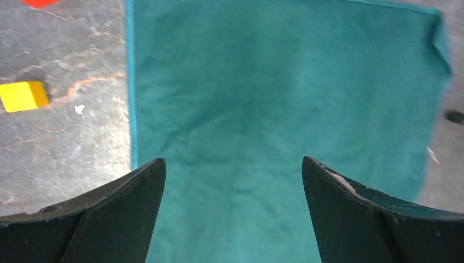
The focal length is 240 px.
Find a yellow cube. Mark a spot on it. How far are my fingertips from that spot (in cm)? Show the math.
Where the fingertips would meet: pixel (232, 162), depth ≈ 14.9 cm
Yellow cube: pixel (23, 95), depth ≈ 22.2 cm
Ahead = object depth - fingertip depth = 22.2 - 14.9 = 7.3 cm
Right of the fingertips ≈ -20.0 cm
Down from the fingertips ≈ -5.3 cm
Distance = sqrt(ahead^2 + right^2 + down^2) = sqrt(7.3^2 + (-20.0)^2 + (-5.3)^2) = 21.9 cm
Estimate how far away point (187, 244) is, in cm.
32.9
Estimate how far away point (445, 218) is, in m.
0.051
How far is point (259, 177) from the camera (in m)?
0.336
